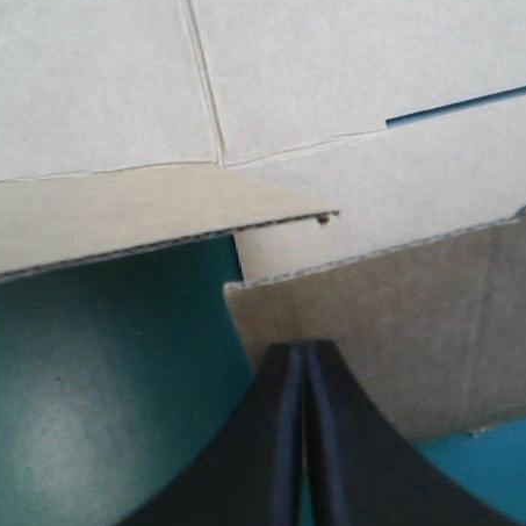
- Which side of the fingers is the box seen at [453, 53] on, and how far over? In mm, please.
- 51 mm right.
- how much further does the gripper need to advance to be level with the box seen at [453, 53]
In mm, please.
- Roughly 97 mm.
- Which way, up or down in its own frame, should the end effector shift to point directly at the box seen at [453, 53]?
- Up.
